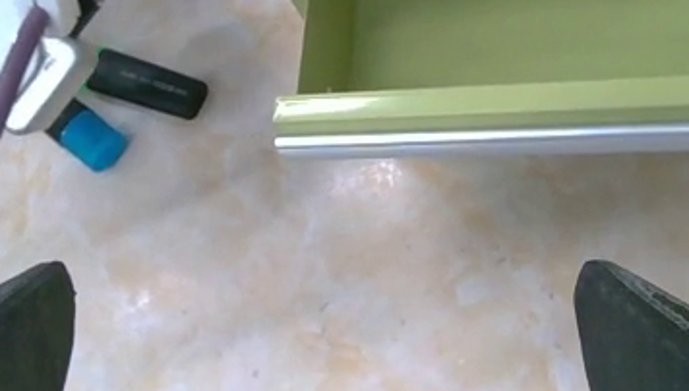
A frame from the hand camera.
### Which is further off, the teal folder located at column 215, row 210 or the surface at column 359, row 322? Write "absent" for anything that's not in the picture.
absent

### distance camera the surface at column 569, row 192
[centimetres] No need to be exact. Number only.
39

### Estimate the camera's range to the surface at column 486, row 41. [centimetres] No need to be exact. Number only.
34

